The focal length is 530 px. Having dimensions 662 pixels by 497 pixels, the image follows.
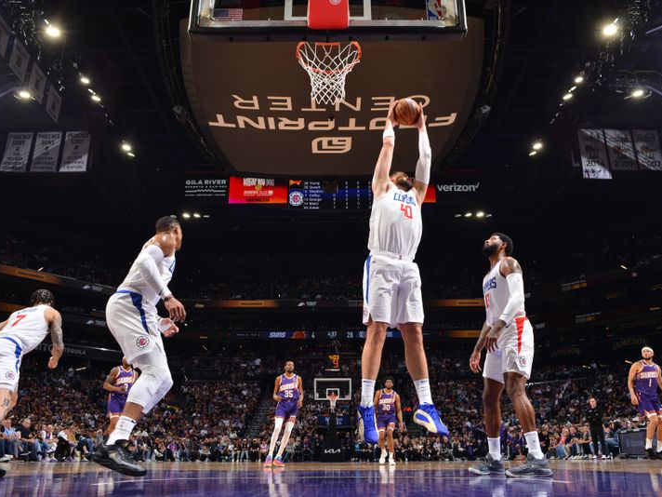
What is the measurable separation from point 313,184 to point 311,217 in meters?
3.92

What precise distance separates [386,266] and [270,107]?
445 inches

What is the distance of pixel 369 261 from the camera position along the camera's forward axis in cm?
452

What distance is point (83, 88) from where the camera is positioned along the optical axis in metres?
19.2

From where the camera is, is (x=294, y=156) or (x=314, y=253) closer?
(x=294, y=156)

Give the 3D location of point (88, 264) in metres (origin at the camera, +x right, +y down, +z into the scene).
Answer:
(-15.71, 1.06, 34.18)

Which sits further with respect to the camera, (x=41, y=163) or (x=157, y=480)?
(x=41, y=163)

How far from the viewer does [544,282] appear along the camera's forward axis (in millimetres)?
34332

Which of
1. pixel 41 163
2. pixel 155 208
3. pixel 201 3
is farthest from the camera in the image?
pixel 155 208

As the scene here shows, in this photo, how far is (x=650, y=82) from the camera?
1898cm

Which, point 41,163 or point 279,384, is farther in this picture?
point 41,163

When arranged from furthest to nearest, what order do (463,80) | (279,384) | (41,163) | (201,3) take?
(41,163)
(463,80)
(279,384)
(201,3)

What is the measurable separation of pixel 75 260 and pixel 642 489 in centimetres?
3541

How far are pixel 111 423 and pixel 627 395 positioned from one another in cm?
2145

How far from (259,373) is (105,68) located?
20.3 meters

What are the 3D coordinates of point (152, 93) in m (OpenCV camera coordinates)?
(-7.28, -6.30, 21.43)

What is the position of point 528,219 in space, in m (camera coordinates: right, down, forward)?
(10.46, -1.55, 27.76)

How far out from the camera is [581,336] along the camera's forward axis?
33.6 m

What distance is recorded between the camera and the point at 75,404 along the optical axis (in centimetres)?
2677

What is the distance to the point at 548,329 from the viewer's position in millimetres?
33426

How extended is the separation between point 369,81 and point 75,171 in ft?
44.6

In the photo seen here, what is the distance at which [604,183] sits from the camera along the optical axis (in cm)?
2688

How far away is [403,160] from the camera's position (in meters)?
18.8
